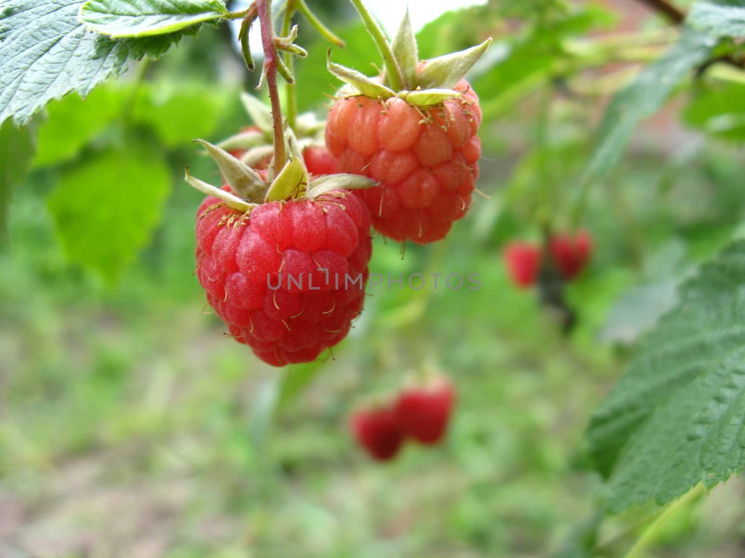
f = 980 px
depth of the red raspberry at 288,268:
4.3 inches
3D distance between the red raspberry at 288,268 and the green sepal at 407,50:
1.1 inches
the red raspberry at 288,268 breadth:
0.8 inches
